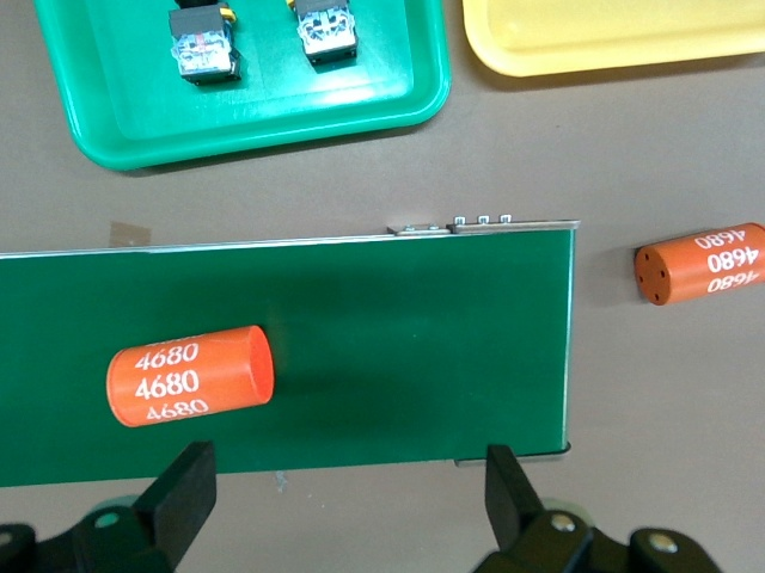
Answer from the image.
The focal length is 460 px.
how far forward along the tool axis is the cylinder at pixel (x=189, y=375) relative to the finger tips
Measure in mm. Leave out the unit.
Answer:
69
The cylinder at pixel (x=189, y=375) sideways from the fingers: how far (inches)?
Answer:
left by 3.4
